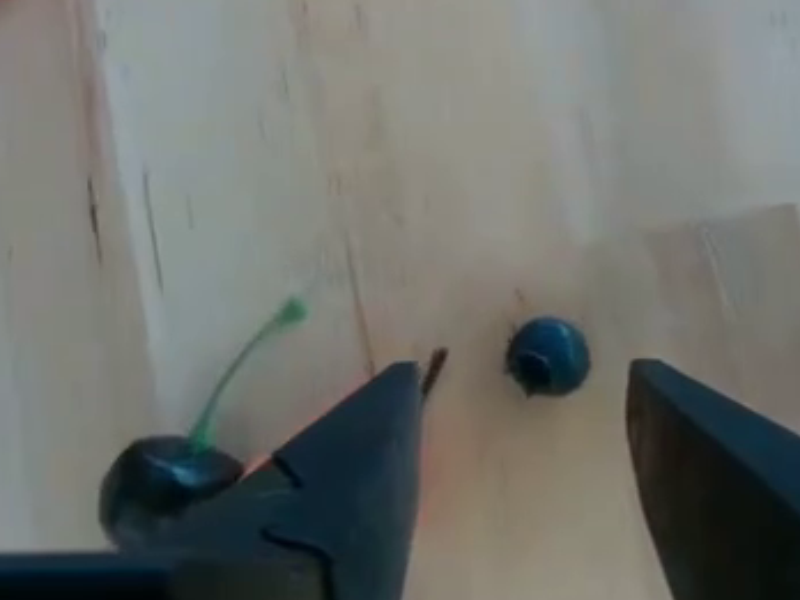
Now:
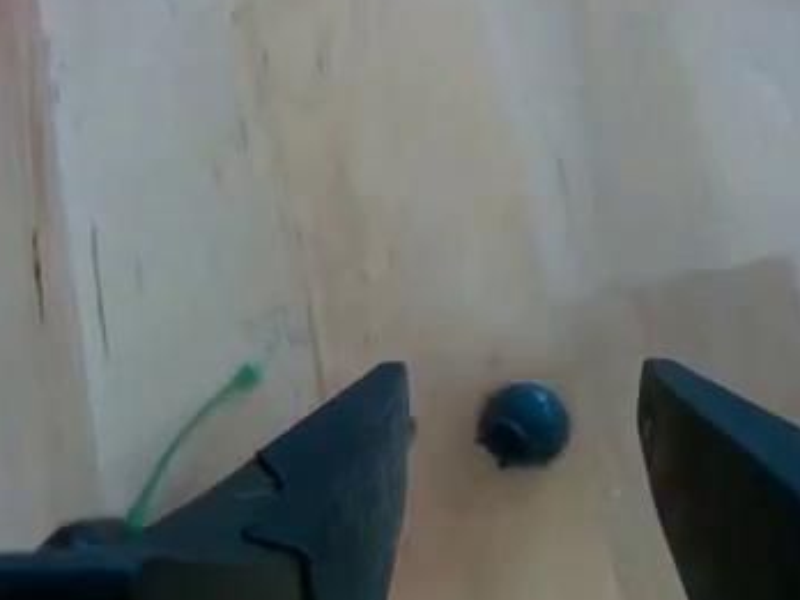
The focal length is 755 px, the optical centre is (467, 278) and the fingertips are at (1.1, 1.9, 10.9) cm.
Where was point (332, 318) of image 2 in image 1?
[369, 259]
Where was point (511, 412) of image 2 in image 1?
[536, 344]
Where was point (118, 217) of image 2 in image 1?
[170, 159]
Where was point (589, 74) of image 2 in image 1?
[611, 33]
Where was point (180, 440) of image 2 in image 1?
[232, 372]
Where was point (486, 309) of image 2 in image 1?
[511, 250]
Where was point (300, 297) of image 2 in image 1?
[340, 240]
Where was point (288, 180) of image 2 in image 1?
[328, 131]
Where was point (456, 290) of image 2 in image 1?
[484, 234]
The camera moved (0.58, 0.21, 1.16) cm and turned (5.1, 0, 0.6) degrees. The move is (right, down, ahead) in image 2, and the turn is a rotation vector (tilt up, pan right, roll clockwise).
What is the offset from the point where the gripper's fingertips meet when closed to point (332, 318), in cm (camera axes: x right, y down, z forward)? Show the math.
In image 1: (369, 259)
Lens distortion: small
Corrected for the turn = (369, 259) rotated by (-5.1, 0, -0.6) degrees = (369, 327)
Shift in x = 369 − 332 = 37 px
Pixels from centre = 369 − 467 = -98 px
Depth = (focal length × move right − pixels from centre × move ahead) ÷ shift = (755 × 0.58 − (-98) × 1.16) ÷ 37 = (437.9 − (-113.68)) ÷ 37 = 551.58 ÷ 37 = 14.9 cm
Right of the camera = (x − centre x) × depth ÷ focal length = (332 − 467) × 14.9 ÷ 755 = -2.7 cm
Down from the camera = (y − centre y) × depth ÷ focal length = (318 − 278) × 14.9 ÷ 755 = 0.8 cm
From the fingertips = (right, down, depth) − fingertips = (-2.7, 0.8, 14.9) − (1.1, 1.9, 10.9) = (-3.8, -1.1, 4.0) cm
Between the fingers? no
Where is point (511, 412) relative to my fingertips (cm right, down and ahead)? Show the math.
In image 1: (536, 344)
Lens distortion: small
Corrected for the turn = (536, 344) rotated by (-5.1, 0, -0.6) degrees = (538, 412)
Shift in x = 538 − 511 = 27 px
Pixels from centre = 538 − 467 = 71 px
Depth = (focal length × move right − pixels from centre × move ahead) ÷ shift = (755 × 0.58 − 71 × 1.16) ÷ 27 = (437.9 − 82.36) ÷ 27 = 355.54 ÷ 27 = 13.2 cm
Right of the camera = (x − centre x) × depth ÷ focal length = (511 − 467) × 13.2 ÷ 755 = 0.8 cm
Down from the camera = (y − centre y) × depth ÷ focal length = (412 − 278) × 13.2 ÷ 755 = 2.3 cm
From the fingertips = (right, down, depth) − fingertips = (0.8, 2.3, 13.2) − (1.1, 1.9, 10.9) = (-0.3, 0.4, 2.3) cm
Between the fingers? no
